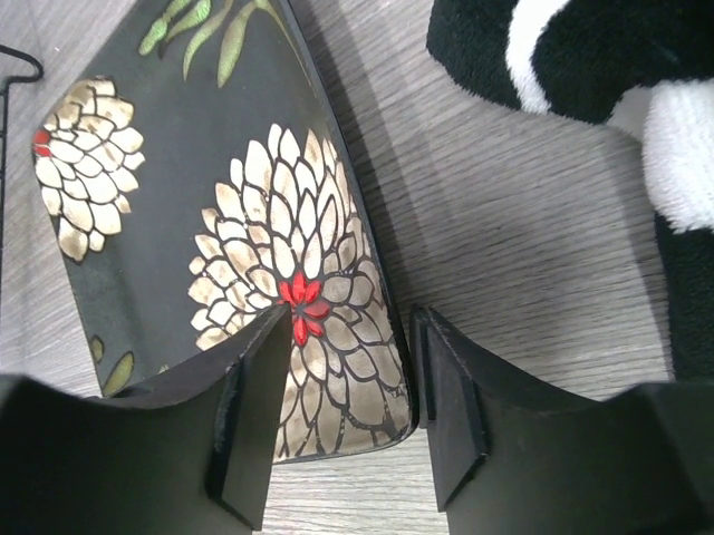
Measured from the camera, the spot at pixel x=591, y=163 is 0.122 metres away.
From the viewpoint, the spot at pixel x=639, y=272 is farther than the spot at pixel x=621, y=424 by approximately 0.080 metres.
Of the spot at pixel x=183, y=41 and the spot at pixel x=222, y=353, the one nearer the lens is the spot at pixel x=222, y=353.
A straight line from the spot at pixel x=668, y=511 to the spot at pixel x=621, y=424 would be 0.007 metres long.
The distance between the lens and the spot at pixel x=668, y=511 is 0.033 metres.
